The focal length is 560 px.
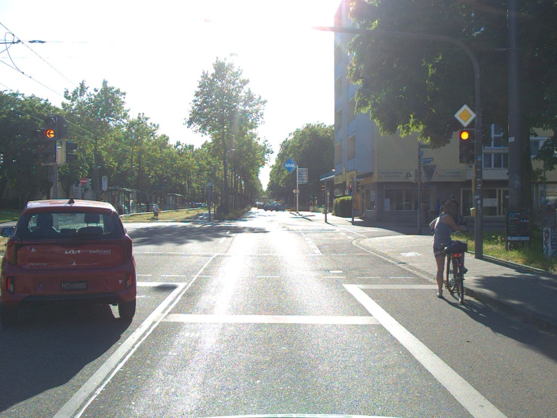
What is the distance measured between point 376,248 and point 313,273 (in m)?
6.59

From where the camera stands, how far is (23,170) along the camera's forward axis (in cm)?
6983

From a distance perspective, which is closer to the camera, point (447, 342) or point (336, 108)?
point (447, 342)

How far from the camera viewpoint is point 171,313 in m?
7.72

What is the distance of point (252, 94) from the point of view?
55072 mm

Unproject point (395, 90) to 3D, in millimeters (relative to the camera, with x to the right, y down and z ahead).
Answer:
(3506, -3389, 16772)

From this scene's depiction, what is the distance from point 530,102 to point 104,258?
1690 centimetres

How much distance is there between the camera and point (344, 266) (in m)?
13.7

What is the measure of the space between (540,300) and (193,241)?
1534 cm

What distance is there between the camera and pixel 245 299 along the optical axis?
29.2 ft

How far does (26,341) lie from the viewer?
6121 millimetres

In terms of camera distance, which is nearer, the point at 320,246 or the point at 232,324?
the point at 232,324

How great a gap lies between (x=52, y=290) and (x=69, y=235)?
2.33 m

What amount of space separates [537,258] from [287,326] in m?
8.10

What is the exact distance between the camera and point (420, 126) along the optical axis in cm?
2383

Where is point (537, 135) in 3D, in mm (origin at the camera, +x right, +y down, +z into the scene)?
(9231, -2497, 20018)

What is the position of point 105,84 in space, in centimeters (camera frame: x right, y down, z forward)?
(-1631, -1117, 5287)

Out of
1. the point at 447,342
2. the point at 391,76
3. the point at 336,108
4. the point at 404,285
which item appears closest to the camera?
the point at 447,342

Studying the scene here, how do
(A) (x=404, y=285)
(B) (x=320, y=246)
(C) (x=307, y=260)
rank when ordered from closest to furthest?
1. (A) (x=404, y=285)
2. (C) (x=307, y=260)
3. (B) (x=320, y=246)

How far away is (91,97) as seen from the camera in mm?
51778

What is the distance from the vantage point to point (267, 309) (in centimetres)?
823

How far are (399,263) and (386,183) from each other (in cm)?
3199

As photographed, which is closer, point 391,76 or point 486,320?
point 486,320
